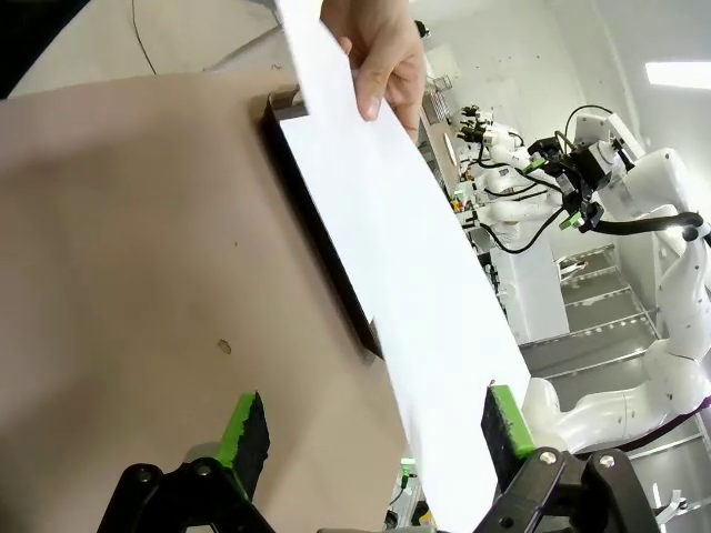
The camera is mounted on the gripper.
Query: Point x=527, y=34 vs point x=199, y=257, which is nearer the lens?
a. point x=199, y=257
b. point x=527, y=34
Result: a
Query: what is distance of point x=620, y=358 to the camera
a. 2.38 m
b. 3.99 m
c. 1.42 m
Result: b
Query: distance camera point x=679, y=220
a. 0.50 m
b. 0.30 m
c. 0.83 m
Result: a
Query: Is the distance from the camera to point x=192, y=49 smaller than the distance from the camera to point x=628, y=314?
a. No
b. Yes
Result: b
